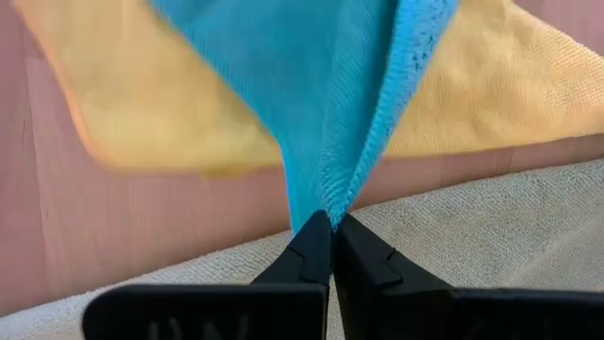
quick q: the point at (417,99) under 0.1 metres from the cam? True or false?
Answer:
False.
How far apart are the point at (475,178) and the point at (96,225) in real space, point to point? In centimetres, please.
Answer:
In the real scene, the point at (475,178) and the point at (96,225) are separated by 23.1 centimetres, point to point.
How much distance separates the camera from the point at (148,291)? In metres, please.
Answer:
The distance from the camera to the point at (148,291) is 0.035 metres.
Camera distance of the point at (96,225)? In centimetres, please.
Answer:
The camera sees the point at (96,225) at a depth of 17.4 centimetres.
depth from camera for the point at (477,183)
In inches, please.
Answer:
Along the camera's viewing axis, the point at (477,183) is 7.5 inches out.
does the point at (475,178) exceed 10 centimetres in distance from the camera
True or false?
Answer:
True.
